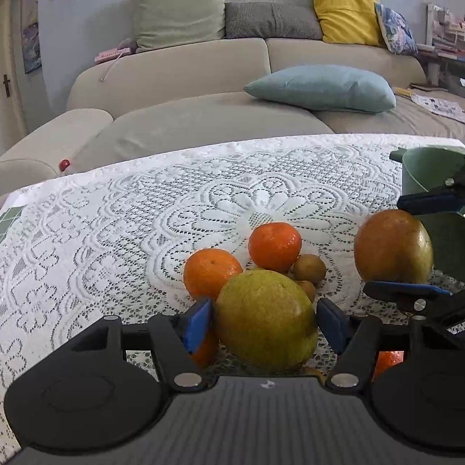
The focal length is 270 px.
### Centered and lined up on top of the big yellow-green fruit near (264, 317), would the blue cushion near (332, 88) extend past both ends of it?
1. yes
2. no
1

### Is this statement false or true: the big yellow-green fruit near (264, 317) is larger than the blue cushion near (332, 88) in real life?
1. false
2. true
1

